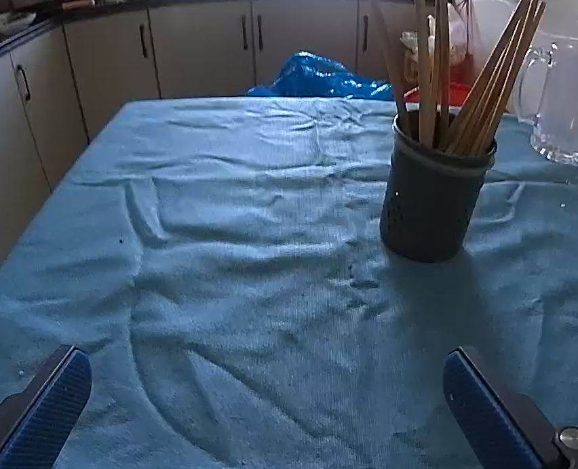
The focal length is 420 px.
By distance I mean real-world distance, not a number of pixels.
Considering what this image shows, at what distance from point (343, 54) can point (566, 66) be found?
106.2cm

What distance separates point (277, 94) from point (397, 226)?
0.64 m

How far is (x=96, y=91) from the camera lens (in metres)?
1.44

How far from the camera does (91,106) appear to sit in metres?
1.49

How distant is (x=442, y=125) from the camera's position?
317mm

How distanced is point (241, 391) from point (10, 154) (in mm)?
1203

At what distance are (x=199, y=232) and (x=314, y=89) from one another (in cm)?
64.0

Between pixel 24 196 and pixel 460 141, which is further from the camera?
pixel 24 196

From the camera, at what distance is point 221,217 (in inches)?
14.54

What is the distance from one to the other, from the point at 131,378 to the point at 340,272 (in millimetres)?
171

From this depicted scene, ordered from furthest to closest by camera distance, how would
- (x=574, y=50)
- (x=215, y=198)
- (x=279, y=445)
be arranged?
(x=574, y=50)
(x=215, y=198)
(x=279, y=445)

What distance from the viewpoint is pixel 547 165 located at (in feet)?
1.50

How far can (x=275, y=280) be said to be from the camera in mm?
311

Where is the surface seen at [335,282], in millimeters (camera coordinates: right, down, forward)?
(35, 36, 309)

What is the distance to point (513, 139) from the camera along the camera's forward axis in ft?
1.70

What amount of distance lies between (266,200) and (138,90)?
4.274ft

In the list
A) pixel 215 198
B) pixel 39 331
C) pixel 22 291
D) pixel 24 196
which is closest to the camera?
pixel 39 331

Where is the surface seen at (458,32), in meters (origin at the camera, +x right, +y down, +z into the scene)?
(0.517, -0.600, 1.074)

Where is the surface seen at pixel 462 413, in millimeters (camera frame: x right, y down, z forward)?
(48, 49, 101)

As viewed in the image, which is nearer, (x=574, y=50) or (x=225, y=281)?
(x=225, y=281)

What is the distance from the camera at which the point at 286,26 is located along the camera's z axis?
1.31 m

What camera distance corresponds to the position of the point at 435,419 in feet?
0.73

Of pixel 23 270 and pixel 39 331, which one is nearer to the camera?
pixel 39 331
